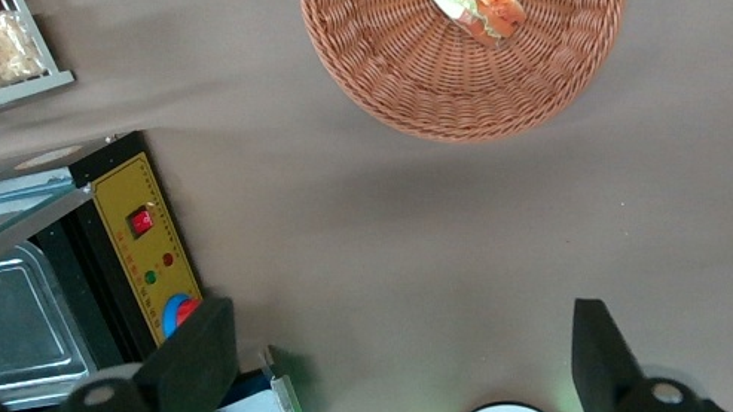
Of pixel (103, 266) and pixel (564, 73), pixel (103, 266) is higher.
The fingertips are four hundred forty-three millimetres off the table.
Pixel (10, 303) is one hundred forty-four millimetres above the table.
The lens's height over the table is five hundred eighty-four millimetres.
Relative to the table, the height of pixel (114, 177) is seventy-four millimetres.
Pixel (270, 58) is zero millimetres above the table.
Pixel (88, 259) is one hundred thirty-five millimetres above the table.
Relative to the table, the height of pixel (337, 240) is zero millimetres.
